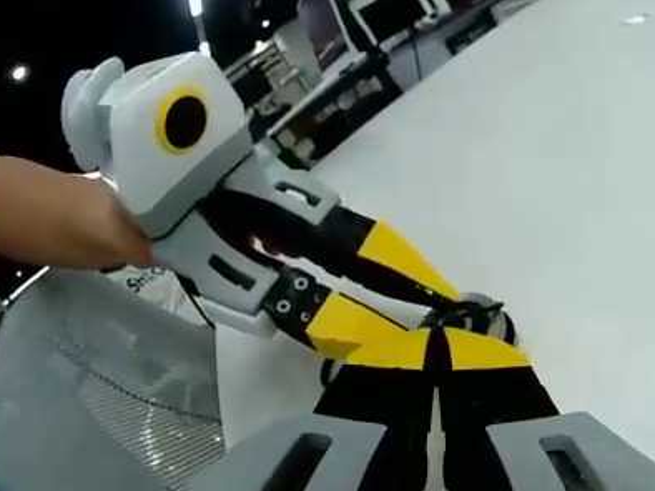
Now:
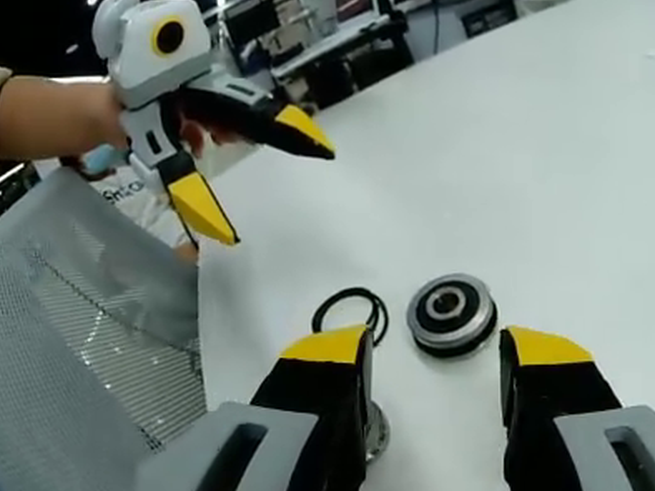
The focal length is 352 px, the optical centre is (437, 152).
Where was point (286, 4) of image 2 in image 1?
[275, 67]
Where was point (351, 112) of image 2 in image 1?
[349, 157]
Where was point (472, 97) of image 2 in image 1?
[461, 112]
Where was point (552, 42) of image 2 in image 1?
[531, 39]
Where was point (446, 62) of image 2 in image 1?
[432, 85]
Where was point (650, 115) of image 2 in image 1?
[641, 80]
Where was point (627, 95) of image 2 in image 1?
[613, 68]
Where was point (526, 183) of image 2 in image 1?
[525, 182]
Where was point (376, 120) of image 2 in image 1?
[371, 157]
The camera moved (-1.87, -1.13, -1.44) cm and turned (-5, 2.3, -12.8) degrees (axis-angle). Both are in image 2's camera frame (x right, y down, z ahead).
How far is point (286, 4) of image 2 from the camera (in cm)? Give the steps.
Same point in image 1: (275, 67)
Lens distortion: too large to triangulate
Estimated depth ≈ 400.8 cm
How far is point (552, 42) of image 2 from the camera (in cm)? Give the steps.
Same point in image 1: (531, 39)
Lens distortion: too large to triangulate
Estimated depth ≈ 57.5 cm
